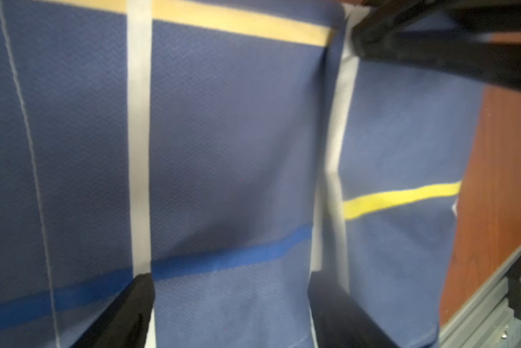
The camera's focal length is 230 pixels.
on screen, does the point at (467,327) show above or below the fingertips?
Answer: below
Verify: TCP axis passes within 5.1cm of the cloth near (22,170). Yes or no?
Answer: no
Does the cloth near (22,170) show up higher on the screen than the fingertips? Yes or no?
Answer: yes
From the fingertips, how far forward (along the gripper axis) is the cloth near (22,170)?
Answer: about 10mm
